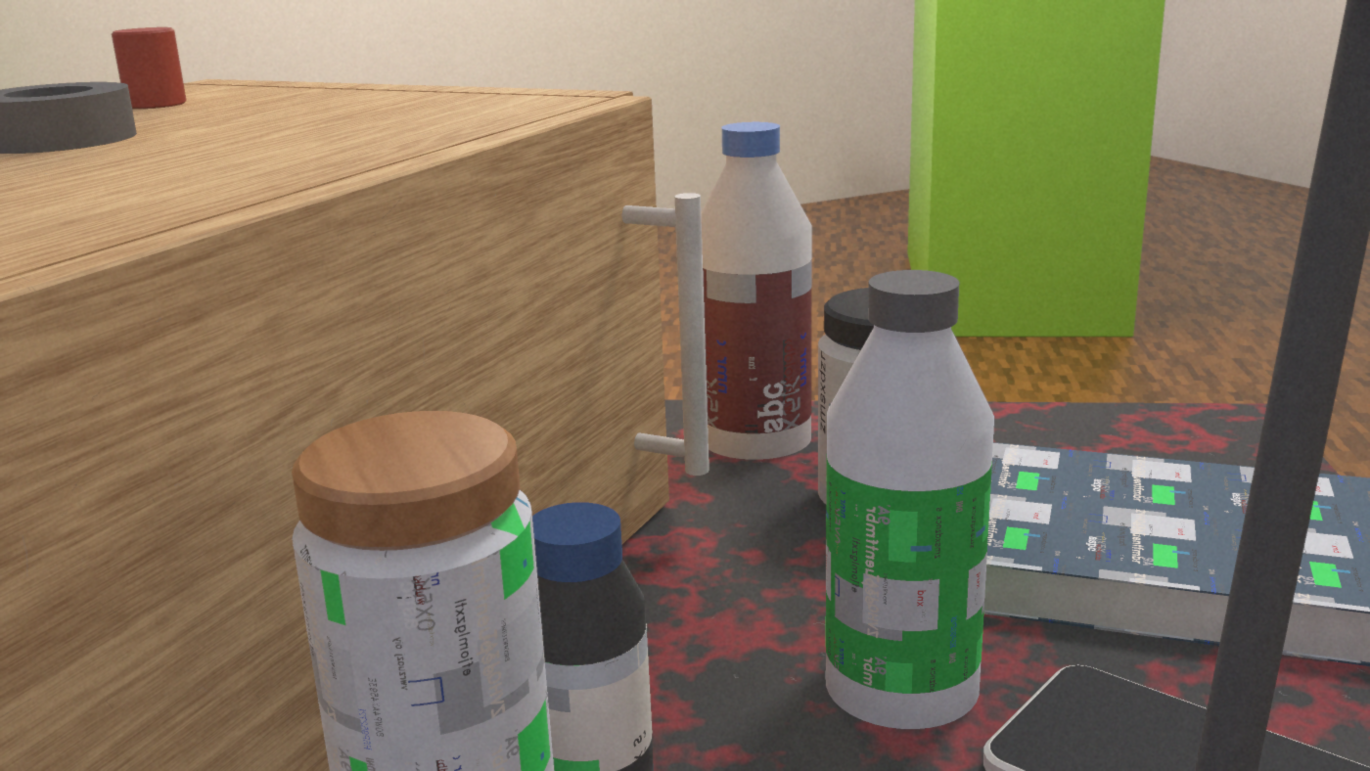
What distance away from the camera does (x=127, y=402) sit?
32.1 centimetres

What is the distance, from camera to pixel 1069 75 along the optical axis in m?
2.607

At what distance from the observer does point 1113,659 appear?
19.26 inches

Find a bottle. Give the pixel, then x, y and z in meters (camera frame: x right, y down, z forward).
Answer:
[756, 301], at (0.037, -0.043, 0.648)

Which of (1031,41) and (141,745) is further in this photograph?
(1031,41)

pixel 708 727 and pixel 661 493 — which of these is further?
pixel 661 493

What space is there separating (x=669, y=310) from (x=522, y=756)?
278.3 cm

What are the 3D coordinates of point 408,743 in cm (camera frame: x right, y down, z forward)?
(-6.8, 8.8, 31.2)

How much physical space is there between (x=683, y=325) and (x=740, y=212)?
11.1 cm

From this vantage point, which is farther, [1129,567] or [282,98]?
[282,98]

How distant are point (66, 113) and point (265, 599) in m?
0.220

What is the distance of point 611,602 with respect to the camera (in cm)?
39.7

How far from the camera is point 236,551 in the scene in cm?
36.2

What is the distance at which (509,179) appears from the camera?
46.5 centimetres

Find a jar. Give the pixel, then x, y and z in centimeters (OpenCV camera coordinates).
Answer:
[422, 596], at (-6.2, 5.0, 29.8)

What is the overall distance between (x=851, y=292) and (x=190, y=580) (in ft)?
1.157

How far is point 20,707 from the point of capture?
30.3 centimetres

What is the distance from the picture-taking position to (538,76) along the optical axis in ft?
12.001

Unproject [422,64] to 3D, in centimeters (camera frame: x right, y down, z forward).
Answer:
(-73.1, -89.4, 350.9)
